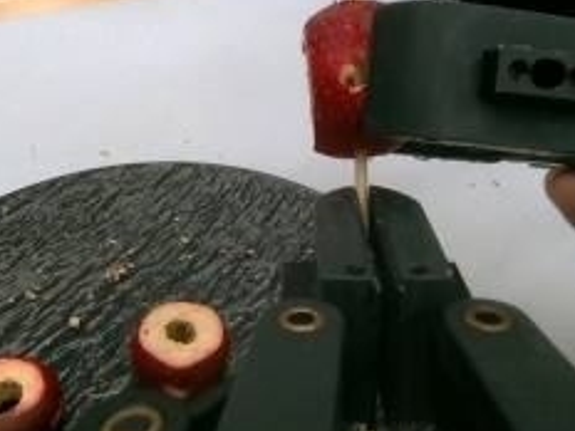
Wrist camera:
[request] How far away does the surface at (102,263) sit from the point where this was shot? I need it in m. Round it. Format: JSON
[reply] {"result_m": 0.21}
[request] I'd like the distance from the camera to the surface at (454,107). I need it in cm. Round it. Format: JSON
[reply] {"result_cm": 9}
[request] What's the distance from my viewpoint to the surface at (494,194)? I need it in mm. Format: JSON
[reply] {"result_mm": 286}
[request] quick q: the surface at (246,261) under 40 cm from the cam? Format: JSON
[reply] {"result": true}
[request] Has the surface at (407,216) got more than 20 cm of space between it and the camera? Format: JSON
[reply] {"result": false}
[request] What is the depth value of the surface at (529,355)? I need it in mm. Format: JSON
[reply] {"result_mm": 63}
